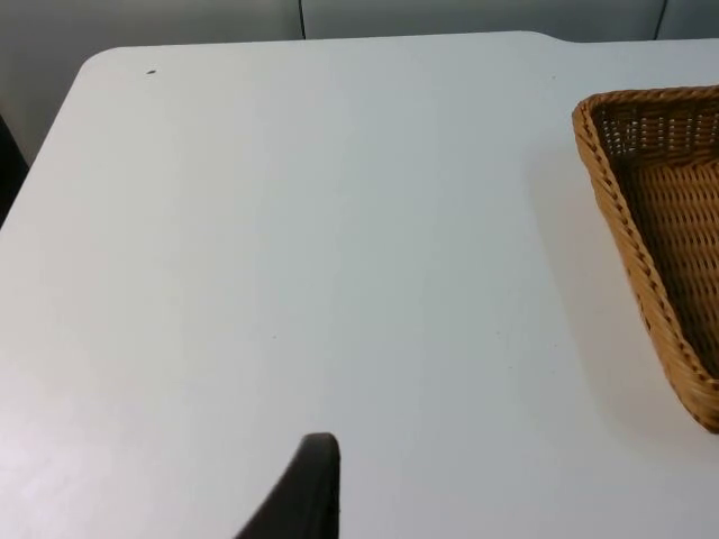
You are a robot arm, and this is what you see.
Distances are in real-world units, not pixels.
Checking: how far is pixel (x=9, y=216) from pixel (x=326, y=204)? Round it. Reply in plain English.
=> They're about 28 centimetres apart.
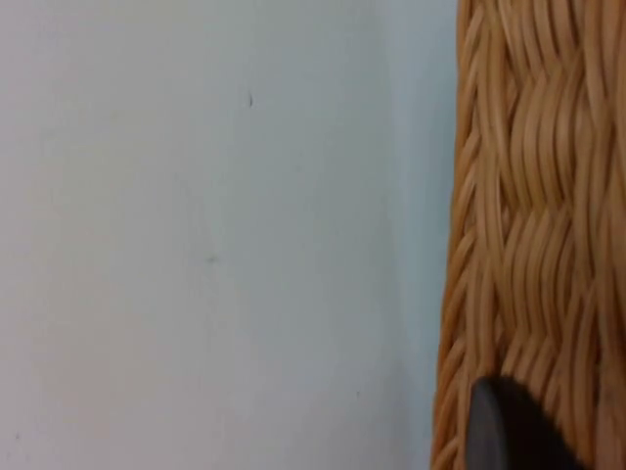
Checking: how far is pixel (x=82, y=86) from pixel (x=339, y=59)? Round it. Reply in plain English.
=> They're about 12 centimetres apart.
